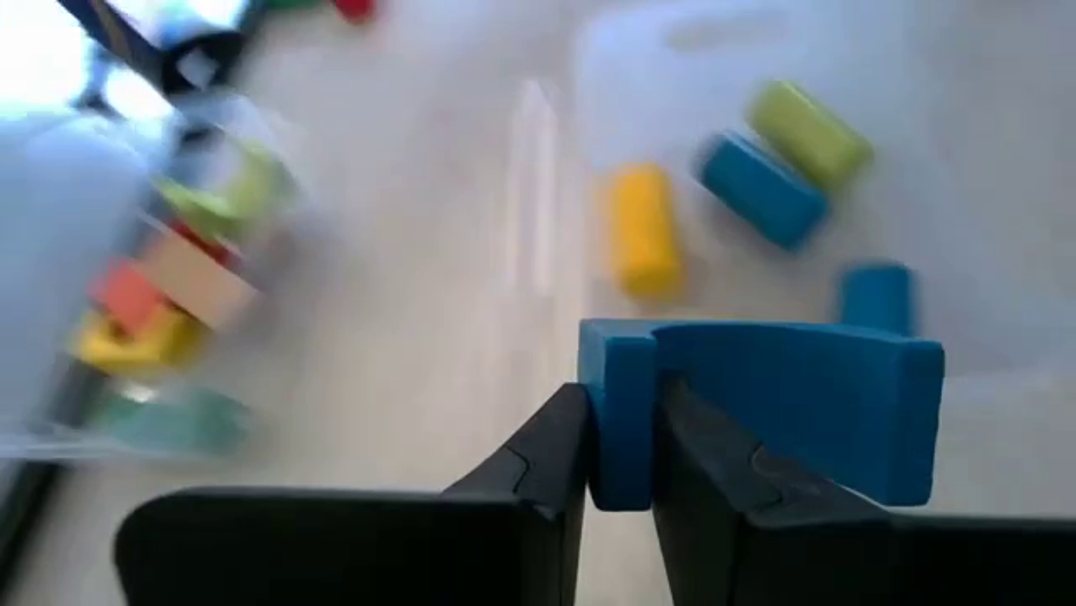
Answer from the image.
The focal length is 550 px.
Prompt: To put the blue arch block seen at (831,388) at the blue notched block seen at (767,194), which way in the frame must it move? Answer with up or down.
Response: up

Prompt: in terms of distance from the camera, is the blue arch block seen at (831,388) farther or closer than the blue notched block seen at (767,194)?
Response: closer

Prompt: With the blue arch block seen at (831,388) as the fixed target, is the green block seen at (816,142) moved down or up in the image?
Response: down

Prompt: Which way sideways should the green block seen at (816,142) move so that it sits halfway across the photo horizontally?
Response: left

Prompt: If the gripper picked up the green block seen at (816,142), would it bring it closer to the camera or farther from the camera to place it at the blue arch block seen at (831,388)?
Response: closer

